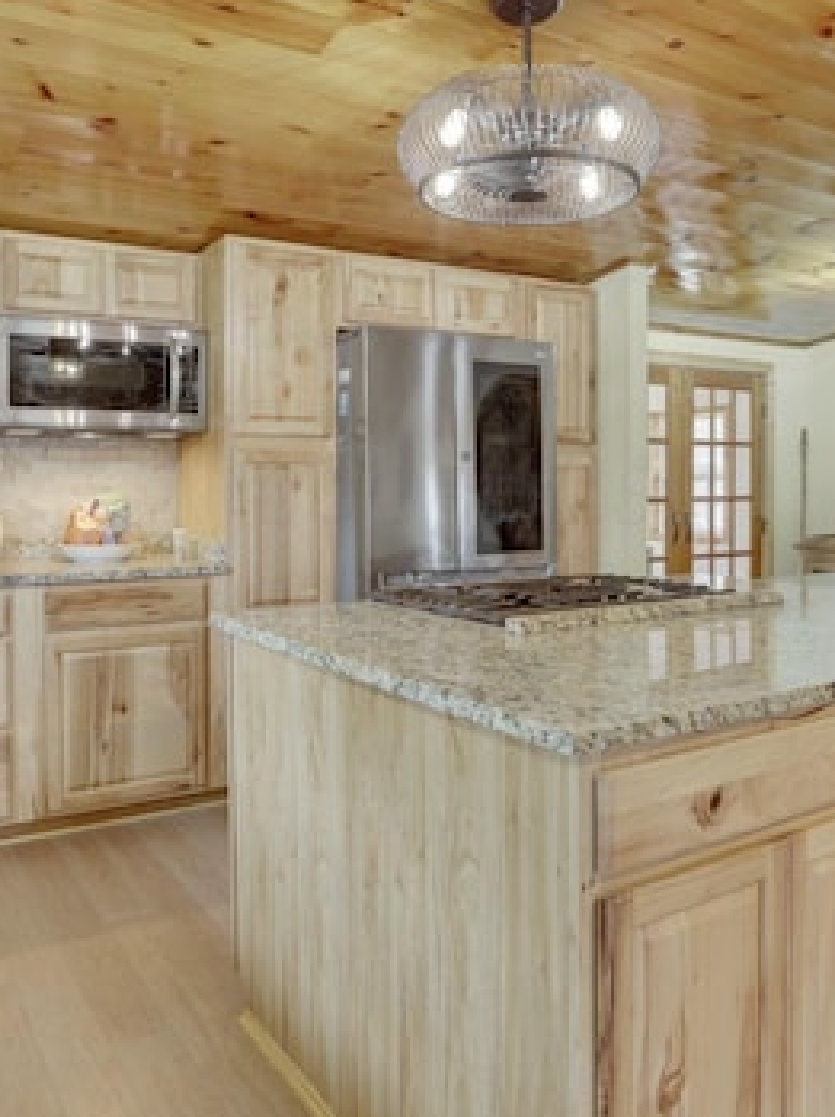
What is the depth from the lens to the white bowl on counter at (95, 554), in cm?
352.7
